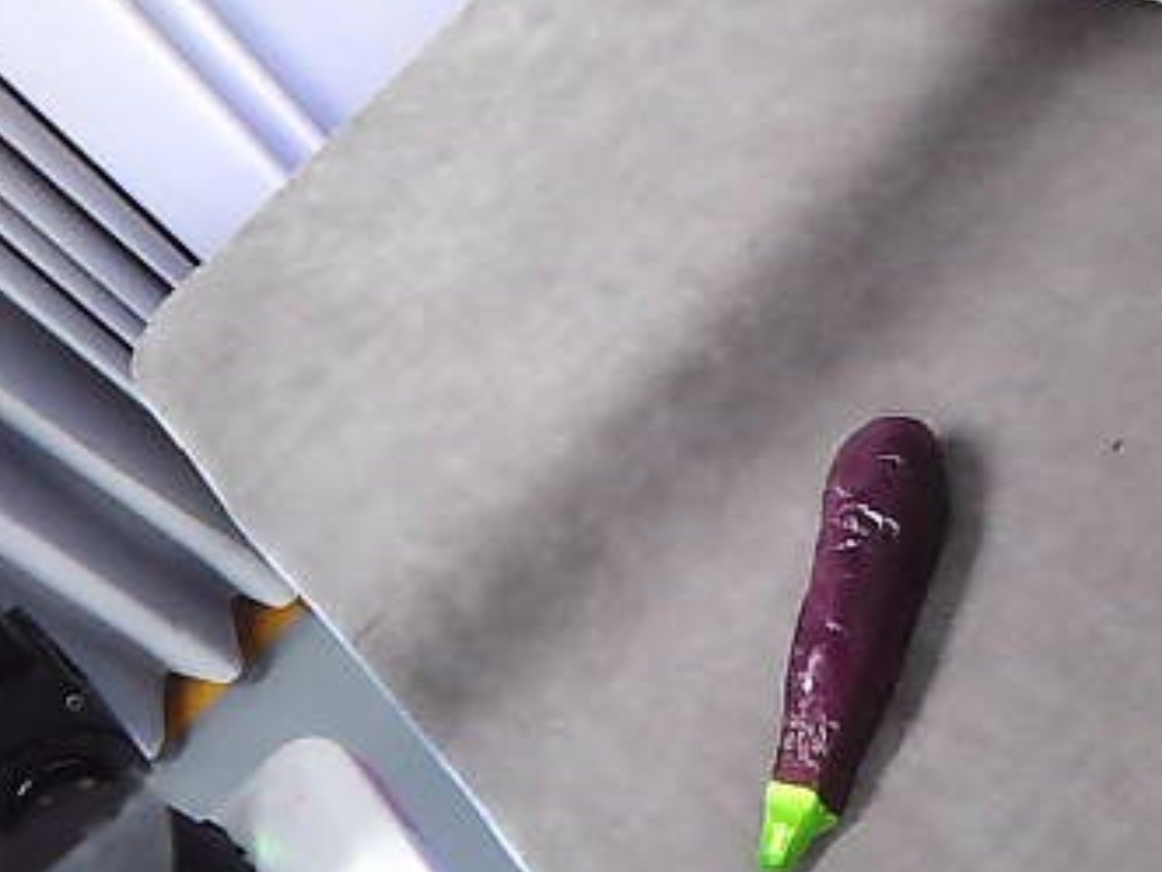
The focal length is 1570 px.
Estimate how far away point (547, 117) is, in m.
0.84
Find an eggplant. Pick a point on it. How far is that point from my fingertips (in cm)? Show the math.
Where the fingertips would meet: at (729, 813), depth ≈ 13.4 cm
Eggplant: at (887, 506), depth ≈ 54.8 cm
Forward = object depth − fingertip depth = 54.8 − 13.4 = 41.4 cm
Right of the fingertips ≈ 5.4 cm
Down from the fingertips ≈ -2.7 cm
Straight-line distance = √(forward² + right² + down²) = √(41.4² + 5.4² + (-2.7)²) = 41.8 cm
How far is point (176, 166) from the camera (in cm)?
157.1
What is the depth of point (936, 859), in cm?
50.9
